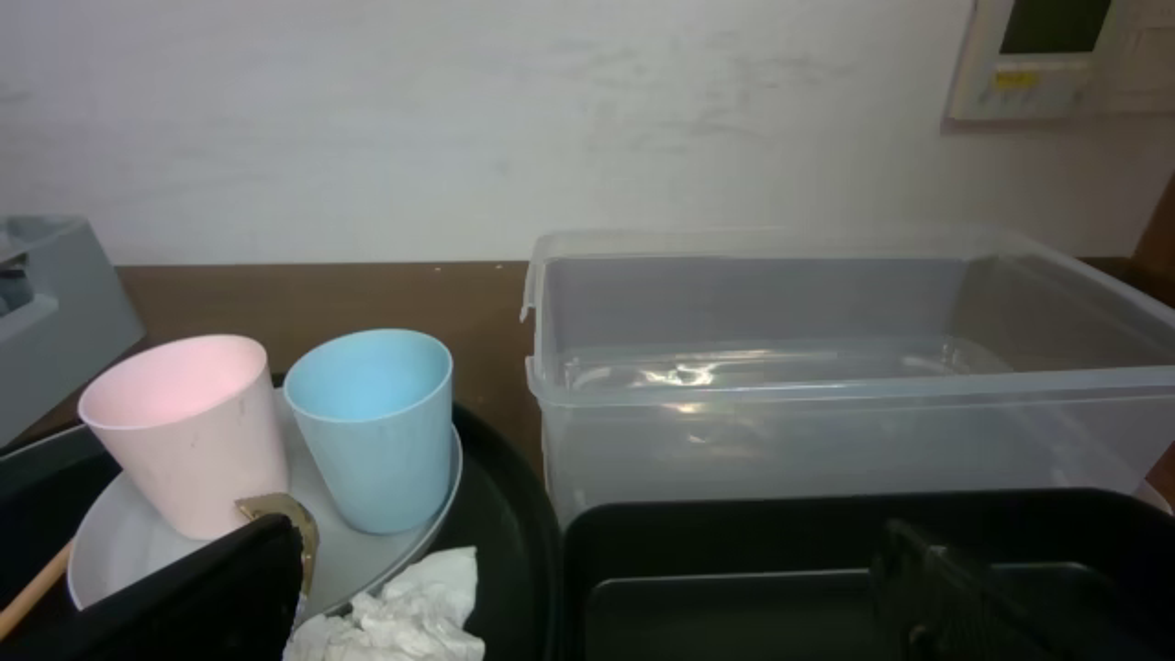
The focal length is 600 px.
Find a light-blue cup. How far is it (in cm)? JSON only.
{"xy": [369, 384], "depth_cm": 31.9}
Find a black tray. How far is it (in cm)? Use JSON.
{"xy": [704, 579], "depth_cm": 28.6}
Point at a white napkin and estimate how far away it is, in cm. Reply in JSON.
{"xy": [401, 627], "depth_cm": 23.0}
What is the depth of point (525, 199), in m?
0.60
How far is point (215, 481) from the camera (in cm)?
27.6
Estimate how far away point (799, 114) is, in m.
0.56
